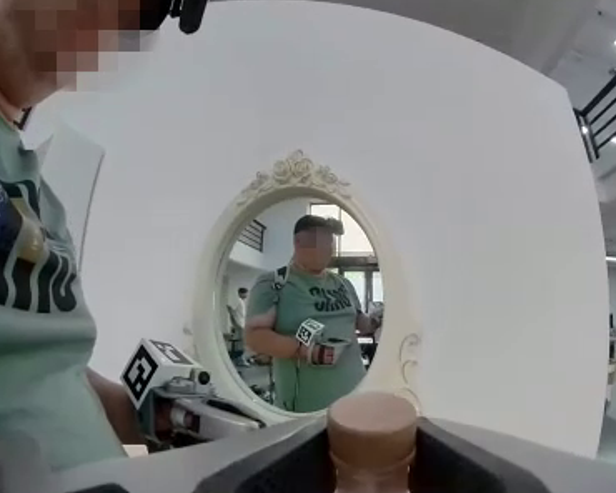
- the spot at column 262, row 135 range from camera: 75.2 centimetres
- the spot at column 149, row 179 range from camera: 86.0 centimetres
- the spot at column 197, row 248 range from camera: 71.9 centimetres
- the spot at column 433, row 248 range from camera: 55.5 centimetres
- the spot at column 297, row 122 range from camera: 73.3 centimetres
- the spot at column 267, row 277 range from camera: 68.8 centimetres
